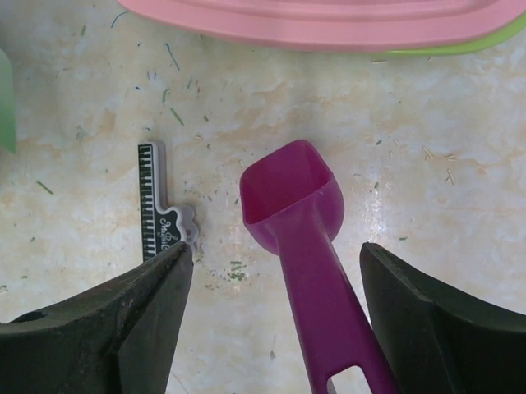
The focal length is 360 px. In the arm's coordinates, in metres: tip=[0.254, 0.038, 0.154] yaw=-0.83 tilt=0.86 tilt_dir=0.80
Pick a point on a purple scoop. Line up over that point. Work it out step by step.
Purple scoop: at (349, 349)
Going straight down, the gripper lands at: (292, 222)
Error right in the image: about 0.025 m
Error up in the image: about -0.026 m
Image right, in the arm's axes = (cos(yaw), sin(yaw)) = (cos(-0.83), sin(-0.83)) = (0.675, -0.738)
Image up, in the arm's axes = (-sin(yaw), cos(yaw)) = (0.738, 0.675)
Move = error right * image right + error up * image up = 0.025 * (0.675, -0.738) + (-0.026) * (0.738, 0.675) = (-0.002, -0.036) m
Goal = tip + move = (0.254, 0.038) + (-0.002, -0.036) = (0.252, 0.002) m
Distance to move = sqrt((-0.002)^2 + (-0.036)^2) = 0.036 m
Lined up before moving (within 0.02 m)? 0.036 >= 0.02, so no
